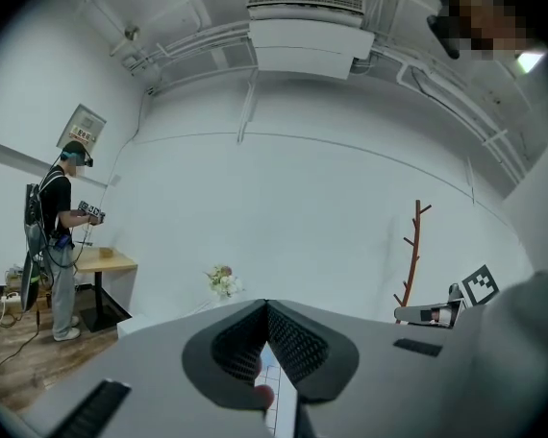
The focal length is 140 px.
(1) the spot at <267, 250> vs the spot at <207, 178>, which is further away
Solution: spot at <207, 178>
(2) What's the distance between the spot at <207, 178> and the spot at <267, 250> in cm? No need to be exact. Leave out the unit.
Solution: 77
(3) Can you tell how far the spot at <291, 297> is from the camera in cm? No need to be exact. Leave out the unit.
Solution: 88
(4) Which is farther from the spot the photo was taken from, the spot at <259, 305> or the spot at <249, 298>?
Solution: spot at <249, 298>
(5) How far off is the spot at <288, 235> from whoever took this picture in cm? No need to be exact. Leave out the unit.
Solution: 96
